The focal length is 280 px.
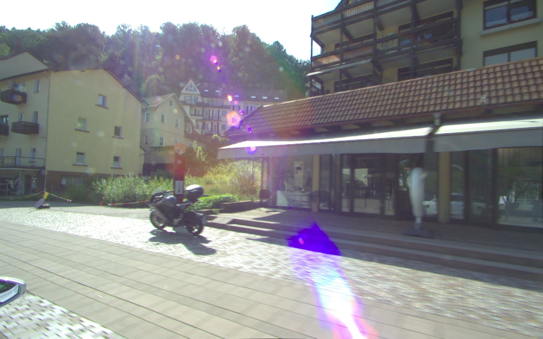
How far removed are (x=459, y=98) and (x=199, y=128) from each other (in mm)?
62786

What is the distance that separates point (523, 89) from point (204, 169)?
35796 mm

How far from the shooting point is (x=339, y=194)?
36.8 feet

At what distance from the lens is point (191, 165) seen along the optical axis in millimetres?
40241

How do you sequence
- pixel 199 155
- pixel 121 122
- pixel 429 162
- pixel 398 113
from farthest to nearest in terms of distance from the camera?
pixel 199 155
pixel 121 122
pixel 429 162
pixel 398 113

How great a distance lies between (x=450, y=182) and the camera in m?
8.42

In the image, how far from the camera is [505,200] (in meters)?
7.44

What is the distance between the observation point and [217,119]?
6558cm

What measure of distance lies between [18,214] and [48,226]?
4.74m

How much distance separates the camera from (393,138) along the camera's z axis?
6.53 m

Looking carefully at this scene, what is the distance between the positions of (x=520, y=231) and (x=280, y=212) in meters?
7.01

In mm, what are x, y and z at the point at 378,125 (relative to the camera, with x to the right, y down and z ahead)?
(3742, -1656, 9713)

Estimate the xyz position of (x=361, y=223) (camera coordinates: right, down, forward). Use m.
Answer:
(2.60, 1.37, 8.11)

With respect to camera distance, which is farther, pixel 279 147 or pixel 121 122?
pixel 121 122

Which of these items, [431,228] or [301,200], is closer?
[431,228]

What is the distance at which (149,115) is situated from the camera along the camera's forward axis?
44946 mm

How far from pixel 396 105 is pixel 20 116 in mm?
38449

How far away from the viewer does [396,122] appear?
27.6ft

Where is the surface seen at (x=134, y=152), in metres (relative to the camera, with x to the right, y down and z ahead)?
(-18.49, -2.91, 37.41)

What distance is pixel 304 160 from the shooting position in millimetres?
12970

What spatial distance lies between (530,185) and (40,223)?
14.9m

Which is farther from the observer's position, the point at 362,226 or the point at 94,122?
the point at 94,122

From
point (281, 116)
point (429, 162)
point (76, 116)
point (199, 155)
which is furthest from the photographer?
point (199, 155)
